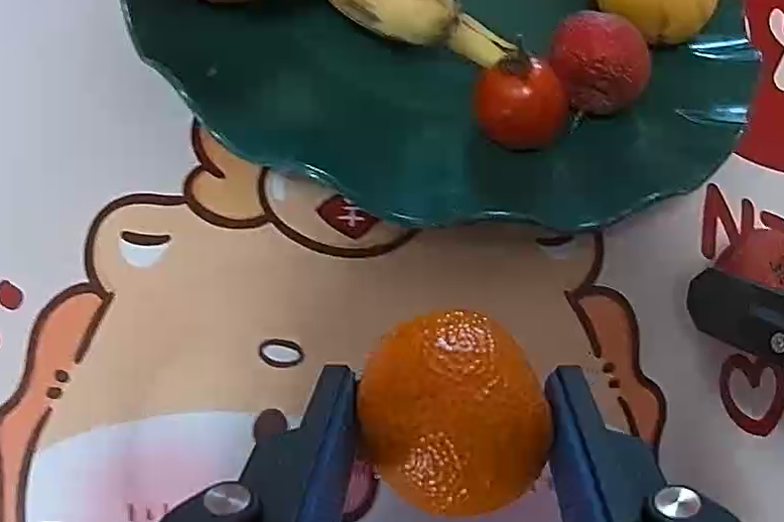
**Going sideways from the left border of the picture to the lychee, would the path cross the tangerine at 453,413's horizontal position?**
yes

**After turning this image 90 degrees to the right, is the lychee in the top or bottom half?**
bottom

**If this photo were placed immediately to the left of another photo, would the tomato at 522,101 be closer to the join than to this photo's outer edge?**
yes

**Reading the photo as a north-up map, which of the tangerine at 453,413 or the tomato at 522,101 would you reach first when walking in from its northern edge?**
the tomato

**If a second camera were placed far out along the first camera's view direction, facing back at it, which object would it see as more distant, the tangerine at 453,413 or the lychee?**
the tangerine

